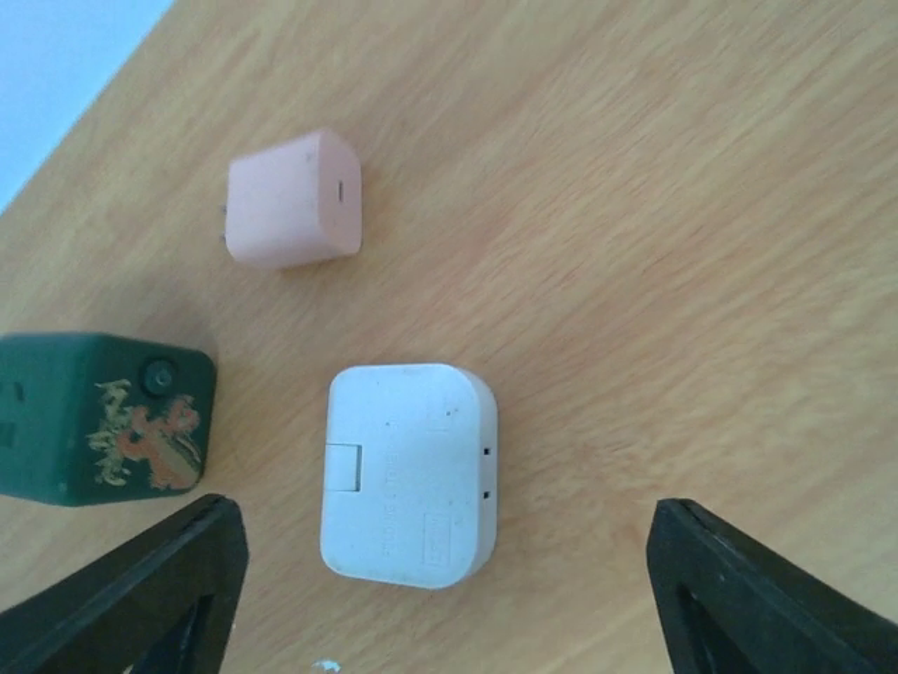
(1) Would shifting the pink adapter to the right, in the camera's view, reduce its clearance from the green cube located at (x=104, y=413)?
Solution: no
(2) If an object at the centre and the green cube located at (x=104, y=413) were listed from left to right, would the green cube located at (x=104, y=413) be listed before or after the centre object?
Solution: before
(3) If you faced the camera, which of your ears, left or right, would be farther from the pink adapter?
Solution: left
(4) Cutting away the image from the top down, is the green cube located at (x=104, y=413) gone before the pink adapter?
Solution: no
